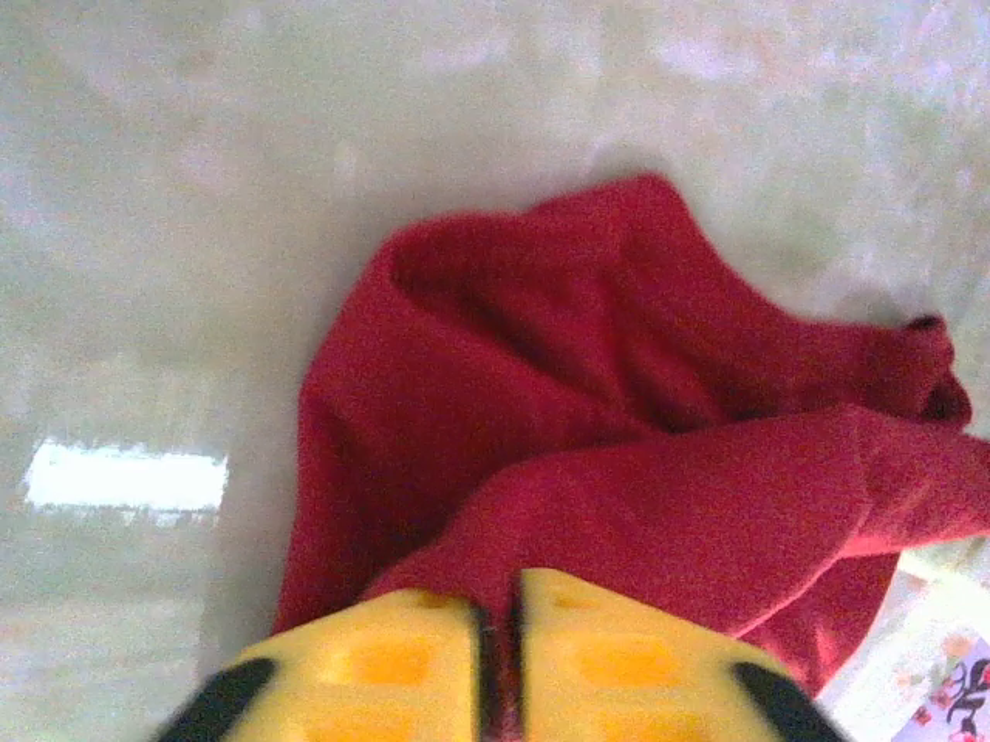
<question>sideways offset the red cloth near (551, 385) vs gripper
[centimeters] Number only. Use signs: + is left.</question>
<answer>-1.1</answer>
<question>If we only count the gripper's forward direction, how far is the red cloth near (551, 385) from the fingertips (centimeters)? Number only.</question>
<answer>5.0</answer>
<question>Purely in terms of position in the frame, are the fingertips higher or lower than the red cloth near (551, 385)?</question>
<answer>lower</answer>
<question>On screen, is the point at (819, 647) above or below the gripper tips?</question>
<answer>below</answer>
